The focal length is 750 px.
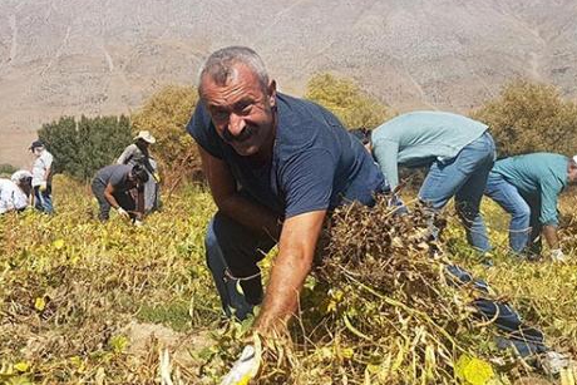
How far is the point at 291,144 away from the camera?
2.61 meters

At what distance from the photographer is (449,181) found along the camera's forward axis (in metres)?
5.35

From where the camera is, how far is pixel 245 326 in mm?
2847

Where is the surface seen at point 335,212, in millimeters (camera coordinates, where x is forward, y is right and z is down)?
(2870, 179, 77)

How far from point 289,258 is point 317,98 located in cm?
3501

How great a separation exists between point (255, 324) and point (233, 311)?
121cm

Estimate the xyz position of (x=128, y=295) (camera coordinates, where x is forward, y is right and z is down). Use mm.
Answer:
(4799, -1028, 661)

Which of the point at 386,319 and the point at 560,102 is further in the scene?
the point at 560,102

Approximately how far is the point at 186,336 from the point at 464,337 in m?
1.58

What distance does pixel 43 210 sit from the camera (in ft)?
33.1

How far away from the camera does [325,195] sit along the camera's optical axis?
253cm

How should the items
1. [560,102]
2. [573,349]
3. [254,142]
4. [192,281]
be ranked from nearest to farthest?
[254,142], [573,349], [192,281], [560,102]

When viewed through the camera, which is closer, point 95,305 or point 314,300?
point 314,300

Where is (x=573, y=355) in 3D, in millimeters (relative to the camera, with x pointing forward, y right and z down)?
(3374, 1277, 730)

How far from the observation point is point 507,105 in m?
38.9

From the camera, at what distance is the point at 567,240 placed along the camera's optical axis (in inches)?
238

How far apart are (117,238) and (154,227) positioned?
119 centimetres

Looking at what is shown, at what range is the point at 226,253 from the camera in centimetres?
350

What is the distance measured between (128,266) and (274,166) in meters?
2.83

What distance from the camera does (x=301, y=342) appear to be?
2.87 meters

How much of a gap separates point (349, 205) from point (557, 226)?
4.15m

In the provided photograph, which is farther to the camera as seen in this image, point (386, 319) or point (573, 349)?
point (573, 349)

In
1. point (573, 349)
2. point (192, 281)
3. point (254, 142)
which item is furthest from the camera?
point (192, 281)
